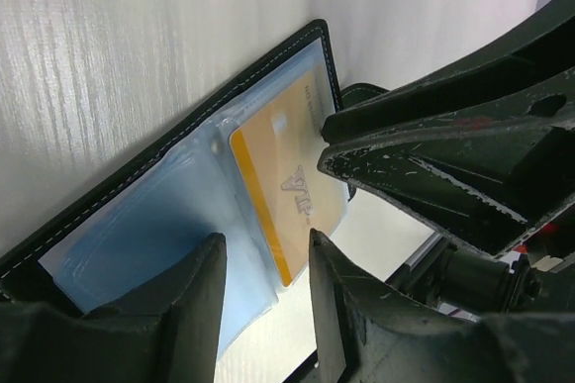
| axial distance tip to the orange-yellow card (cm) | 3.5 |
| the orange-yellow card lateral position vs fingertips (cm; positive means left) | -0.4 |
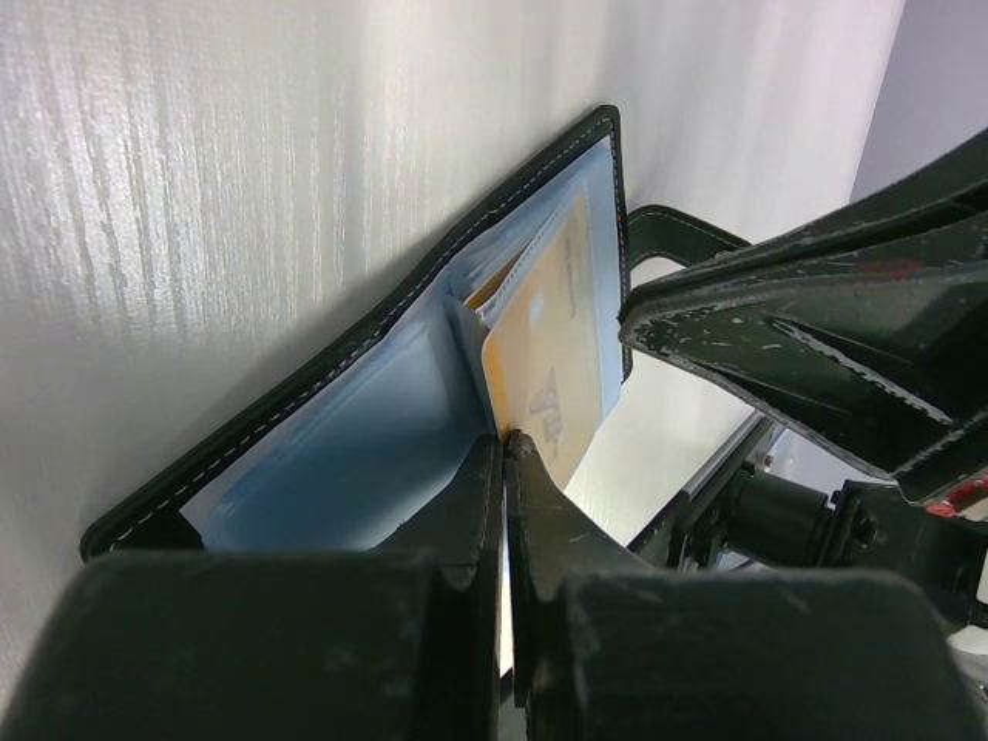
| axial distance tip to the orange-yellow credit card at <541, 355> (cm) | 1.9 |
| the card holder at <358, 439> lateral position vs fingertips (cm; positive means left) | +2.9 |
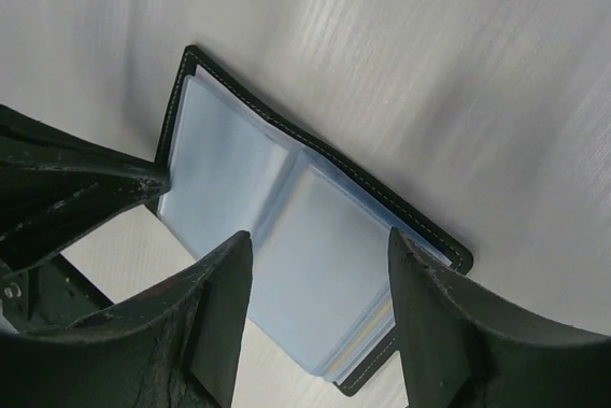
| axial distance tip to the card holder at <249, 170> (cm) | 5.2 |
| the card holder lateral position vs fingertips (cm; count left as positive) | +3.5 |
